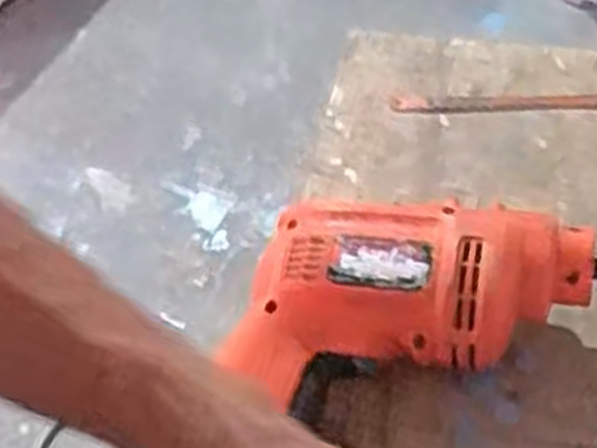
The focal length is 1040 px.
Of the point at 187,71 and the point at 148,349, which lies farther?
the point at 187,71

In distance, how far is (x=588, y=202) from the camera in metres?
0.625

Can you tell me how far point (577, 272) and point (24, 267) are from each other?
10.56 inches

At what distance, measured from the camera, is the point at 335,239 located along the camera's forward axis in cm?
54.7

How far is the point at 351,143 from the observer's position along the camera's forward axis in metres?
0.683

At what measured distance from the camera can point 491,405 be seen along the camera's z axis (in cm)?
55.2

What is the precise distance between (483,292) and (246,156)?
1.283 meters

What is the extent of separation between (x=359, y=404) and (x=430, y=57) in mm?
270

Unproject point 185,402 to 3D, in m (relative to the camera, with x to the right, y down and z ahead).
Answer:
(-0.040, 0.067, 0.410)

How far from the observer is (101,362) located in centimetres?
41.2

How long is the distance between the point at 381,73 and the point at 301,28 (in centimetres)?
133.0

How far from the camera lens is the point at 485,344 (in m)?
0.523

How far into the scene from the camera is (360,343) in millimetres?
532

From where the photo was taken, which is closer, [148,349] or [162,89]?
[148,349]

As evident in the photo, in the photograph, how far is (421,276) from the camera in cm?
53.0

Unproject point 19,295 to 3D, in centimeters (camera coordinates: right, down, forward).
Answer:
(-10.0, 2.7, 41.6)

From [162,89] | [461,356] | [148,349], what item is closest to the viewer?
[148,349]

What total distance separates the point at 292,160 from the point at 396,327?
1.248 meters

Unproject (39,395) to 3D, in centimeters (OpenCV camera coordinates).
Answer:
(-9.7, 6.6, 43.1)

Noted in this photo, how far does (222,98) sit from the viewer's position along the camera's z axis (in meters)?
1.878

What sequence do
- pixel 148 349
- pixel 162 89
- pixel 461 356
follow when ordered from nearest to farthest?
pixel 148 349
pixel 461 356
pixel 162 89

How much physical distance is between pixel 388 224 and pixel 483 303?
0.221 ft
